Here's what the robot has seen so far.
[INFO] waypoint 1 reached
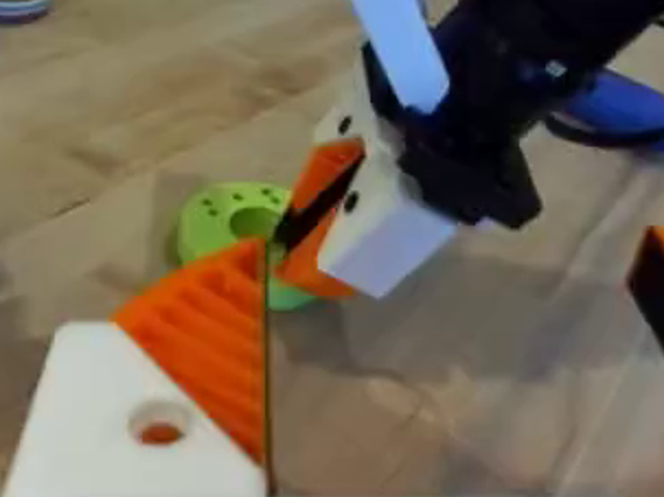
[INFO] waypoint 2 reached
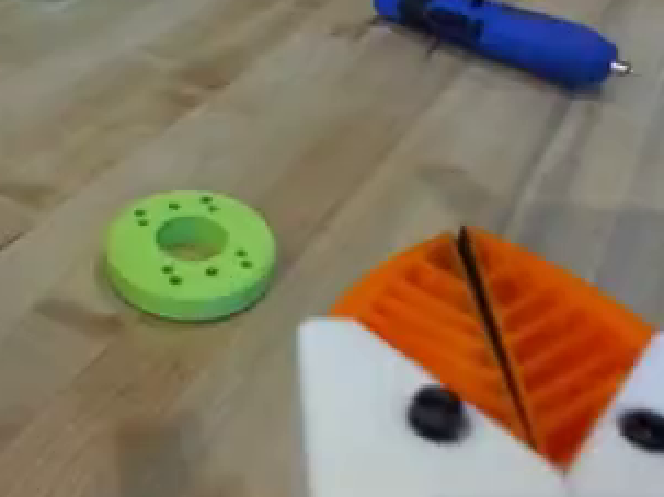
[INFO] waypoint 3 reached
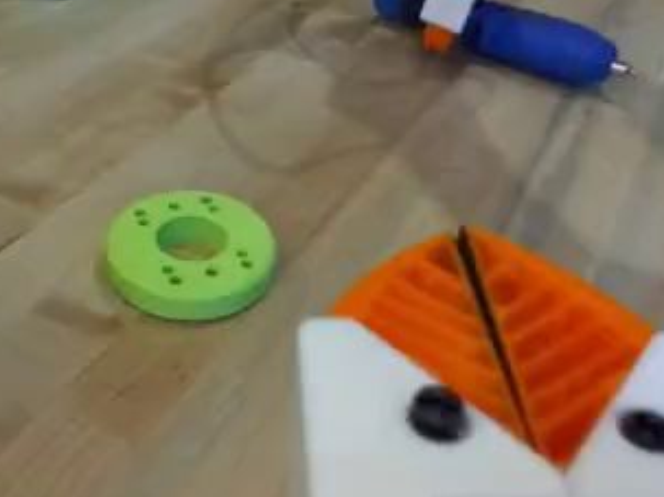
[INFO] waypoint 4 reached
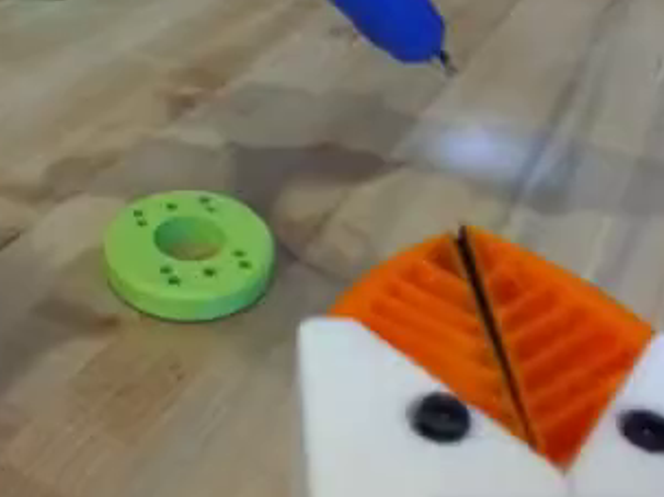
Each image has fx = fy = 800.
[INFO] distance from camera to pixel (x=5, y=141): 0.490 m
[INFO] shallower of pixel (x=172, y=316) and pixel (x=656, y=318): pixel (x=172, y=316)
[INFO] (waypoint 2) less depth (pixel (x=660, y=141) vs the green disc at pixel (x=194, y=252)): the green disc at pixel (x=194, y=252)
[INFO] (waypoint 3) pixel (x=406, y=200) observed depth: 0.498 m
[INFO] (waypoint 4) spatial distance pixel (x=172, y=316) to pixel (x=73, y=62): 0.285 m
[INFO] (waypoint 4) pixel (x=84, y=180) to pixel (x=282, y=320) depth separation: 0.068 m
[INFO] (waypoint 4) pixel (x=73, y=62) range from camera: 0.580 m
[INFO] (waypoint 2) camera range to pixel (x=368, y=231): 0.469 m
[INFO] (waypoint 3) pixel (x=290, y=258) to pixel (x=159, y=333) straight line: 0.091 m
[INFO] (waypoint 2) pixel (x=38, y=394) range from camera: 0.343 m
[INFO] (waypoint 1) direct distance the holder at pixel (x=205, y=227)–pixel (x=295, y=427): 0.119 m
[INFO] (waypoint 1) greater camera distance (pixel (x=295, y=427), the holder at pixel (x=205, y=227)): the holder at pixel (x=205, y=227)
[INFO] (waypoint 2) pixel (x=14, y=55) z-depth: 0.578 m
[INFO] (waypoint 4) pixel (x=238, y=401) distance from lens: 0.357 m
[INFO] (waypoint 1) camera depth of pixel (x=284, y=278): 0.382 m
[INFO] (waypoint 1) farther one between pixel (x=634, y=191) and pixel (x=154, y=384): pixel (x=634, y=191)
